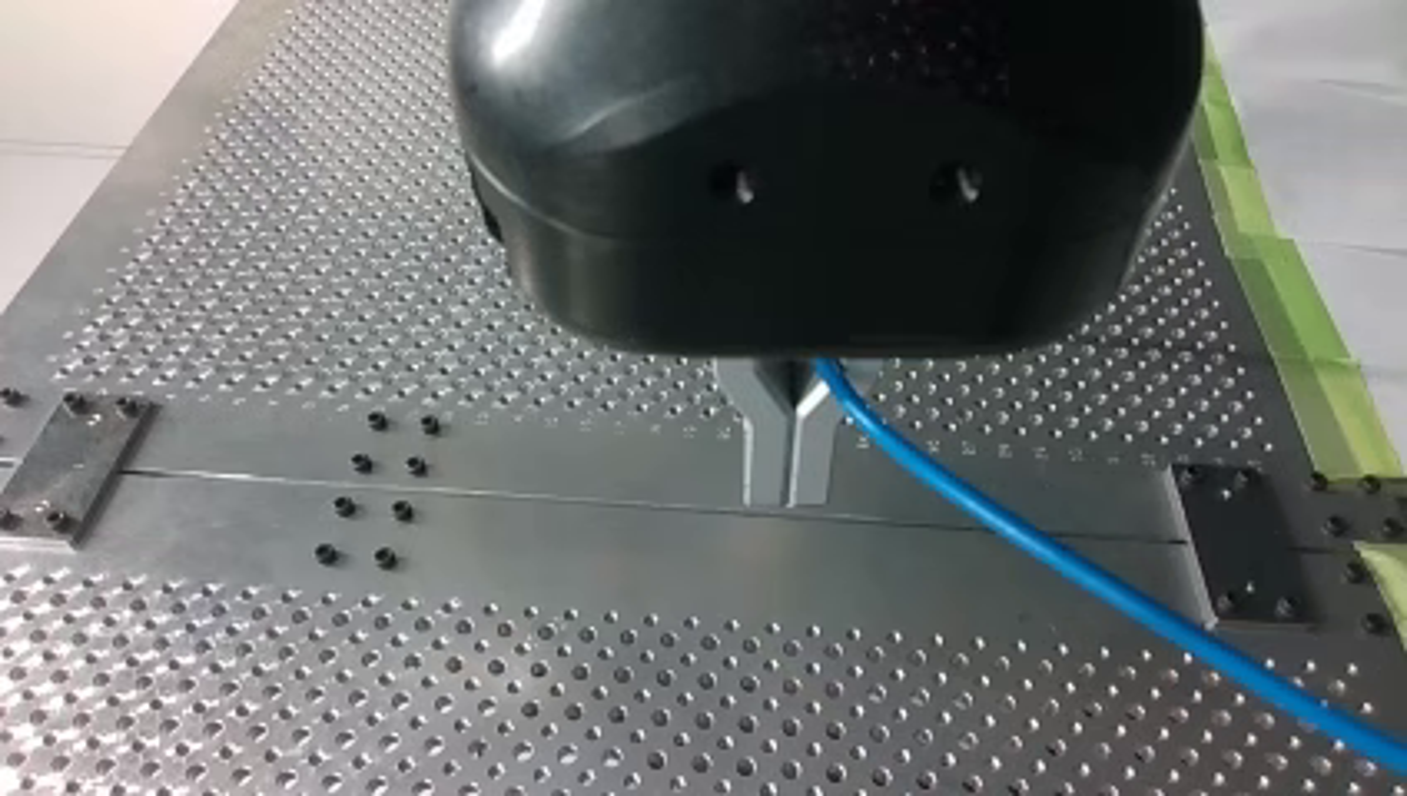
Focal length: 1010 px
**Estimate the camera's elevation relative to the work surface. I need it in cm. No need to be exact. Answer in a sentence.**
The lens's height over the work surface is 44cm.

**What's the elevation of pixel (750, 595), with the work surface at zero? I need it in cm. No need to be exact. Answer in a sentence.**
Measured up from the work surface, pixel (750, 595) is at 0cm.

